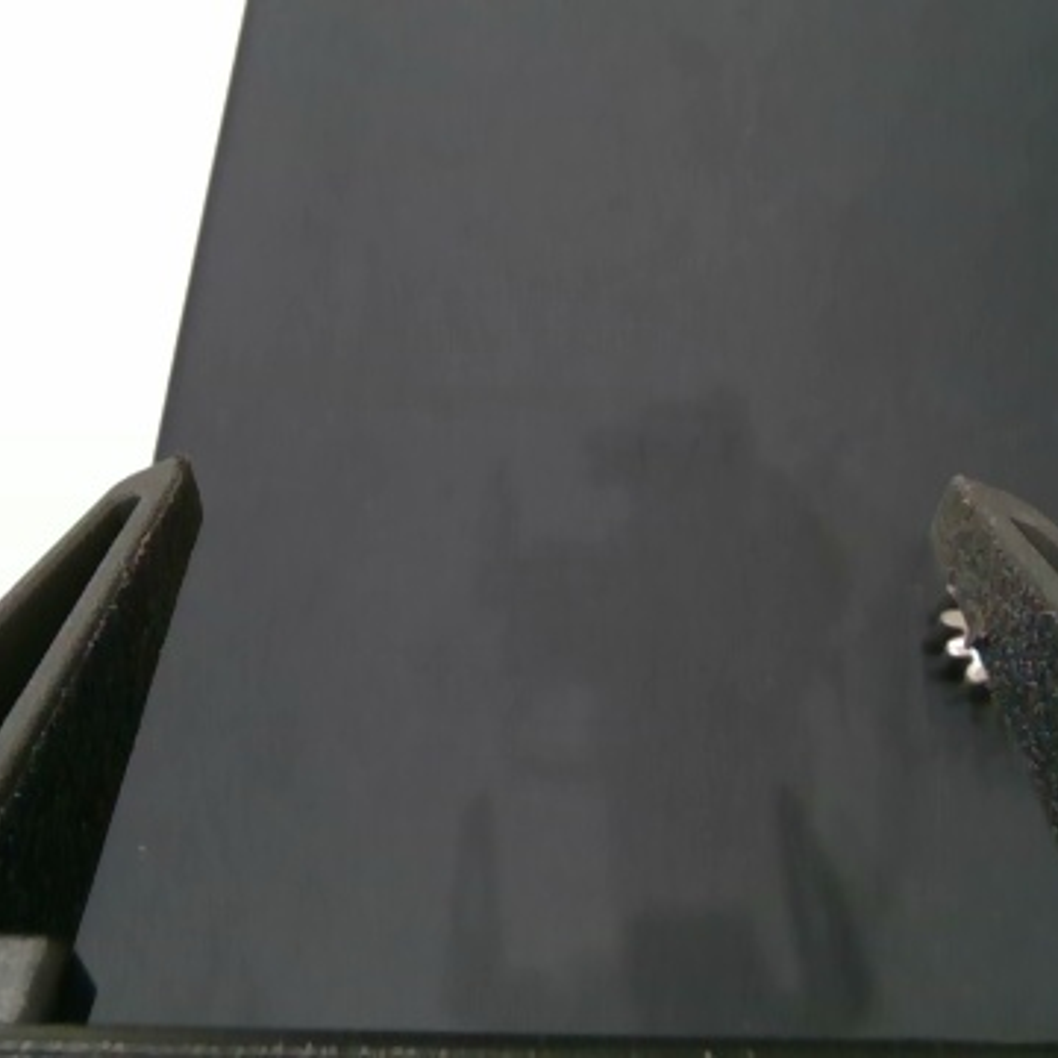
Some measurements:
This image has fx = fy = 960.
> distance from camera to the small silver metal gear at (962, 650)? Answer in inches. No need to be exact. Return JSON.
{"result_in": 13}
